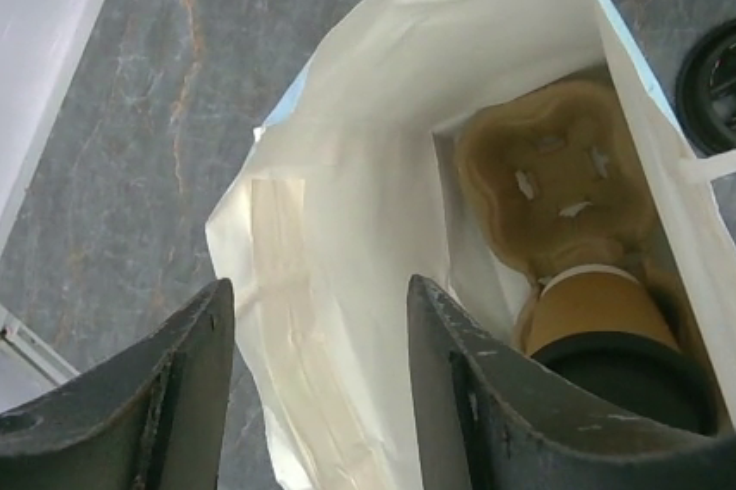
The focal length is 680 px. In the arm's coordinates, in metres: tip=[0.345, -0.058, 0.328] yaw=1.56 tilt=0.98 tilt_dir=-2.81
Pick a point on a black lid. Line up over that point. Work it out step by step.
Black lid: at (629, 370)
Spot straight below the gripper: (541, 250)
Gap right in the picture ≈ 0.054 m
Gap up in the picture ≈ -0.046 m
Picture right, in the arm's axes = (cos(yaw), sin(yaw)) = (cos(1.56), sin(1.56)) = (0.011, 1.000)
Picture up, in the arm's axes = (-sin(yaw), cos(yaw)) = (-1.000, 0.011)
Move = gap right · picture right + gap up · picture up = 0.054 · (0.011, 1.000) + (-0.046) · (-1.000, 0.011) = (0.047, 0.053) m
Goal = tip + move = (0.345, -0.058) + (0.047, 0.053) = (0.392, -0.005) m
Distance to move = √(0.047² + 0.053²) = 0.071 m
Lined up before moving (within 0.02 m)? 0.071 ≥ 0.02, so no
